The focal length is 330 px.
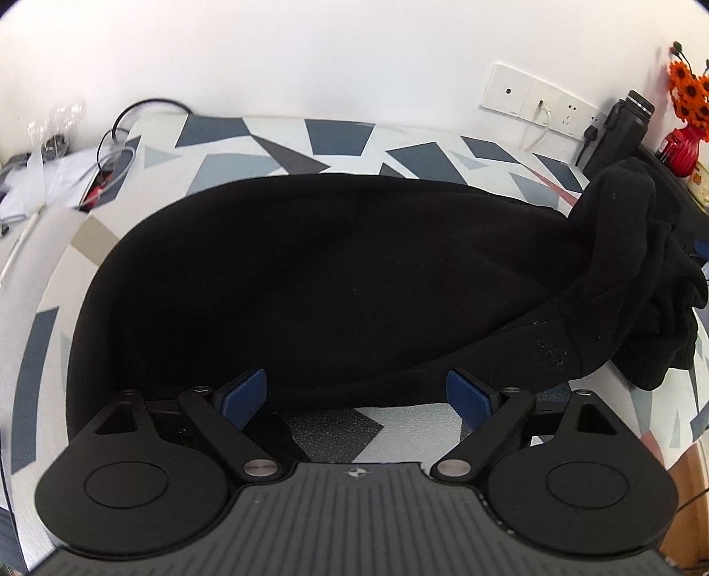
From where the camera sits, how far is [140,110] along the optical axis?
360 mm

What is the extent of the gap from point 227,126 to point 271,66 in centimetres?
10.9

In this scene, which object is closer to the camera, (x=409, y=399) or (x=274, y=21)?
(x=409, y=399)

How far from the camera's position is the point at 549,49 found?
37.7cm

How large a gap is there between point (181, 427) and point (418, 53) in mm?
524

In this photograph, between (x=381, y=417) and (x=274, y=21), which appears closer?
(x=381, y=417)

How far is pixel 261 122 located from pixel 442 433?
0.45 metres

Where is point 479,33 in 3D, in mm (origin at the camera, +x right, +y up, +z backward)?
(190, 400, -363)

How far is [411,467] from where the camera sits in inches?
2.40

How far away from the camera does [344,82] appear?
417mm

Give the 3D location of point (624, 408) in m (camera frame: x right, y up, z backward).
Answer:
(0.274, -0.117, -0.239)

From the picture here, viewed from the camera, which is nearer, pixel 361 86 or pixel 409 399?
pixel 409 399

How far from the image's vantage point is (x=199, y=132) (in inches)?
15.20

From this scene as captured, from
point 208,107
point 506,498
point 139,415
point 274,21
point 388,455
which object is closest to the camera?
point 506,498

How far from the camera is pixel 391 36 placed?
365mm

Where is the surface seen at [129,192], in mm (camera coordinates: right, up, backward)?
(-266, 119, -307)

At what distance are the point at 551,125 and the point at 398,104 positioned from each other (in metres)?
0.33

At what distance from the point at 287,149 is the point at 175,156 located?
0.15 metres

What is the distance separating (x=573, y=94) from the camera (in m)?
0.45

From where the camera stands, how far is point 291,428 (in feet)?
0.63

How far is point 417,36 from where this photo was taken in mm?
367

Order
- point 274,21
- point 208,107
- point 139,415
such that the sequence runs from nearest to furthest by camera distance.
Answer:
point 139,415 → point 274,21 → point 208,107

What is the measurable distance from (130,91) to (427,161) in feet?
1.51
